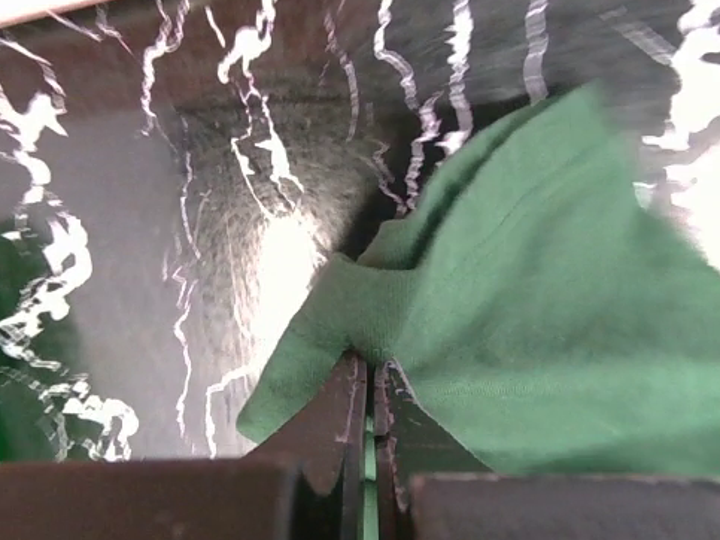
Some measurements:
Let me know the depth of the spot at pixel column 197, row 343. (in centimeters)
Somewhere near 23.8 centimeters.
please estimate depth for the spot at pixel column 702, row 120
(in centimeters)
Somewhere near 20.5 centimeters.
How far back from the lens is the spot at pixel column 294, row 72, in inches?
It's about 8.2 inches away.
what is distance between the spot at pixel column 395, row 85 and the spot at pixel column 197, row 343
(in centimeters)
roughly 12.7 centimeters
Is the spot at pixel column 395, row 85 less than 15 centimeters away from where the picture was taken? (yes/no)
No
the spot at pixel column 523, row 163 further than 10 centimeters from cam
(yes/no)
Yes
